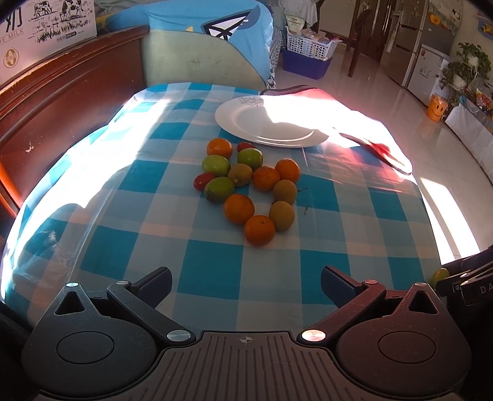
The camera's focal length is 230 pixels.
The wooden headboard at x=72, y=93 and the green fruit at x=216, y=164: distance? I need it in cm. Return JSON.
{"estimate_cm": 28.1}
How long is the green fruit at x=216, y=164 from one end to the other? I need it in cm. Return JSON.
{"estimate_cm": 3.5}
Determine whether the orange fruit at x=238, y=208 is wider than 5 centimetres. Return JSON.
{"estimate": false}
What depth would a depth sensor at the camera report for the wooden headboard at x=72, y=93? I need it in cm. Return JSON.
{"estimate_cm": 25.4}
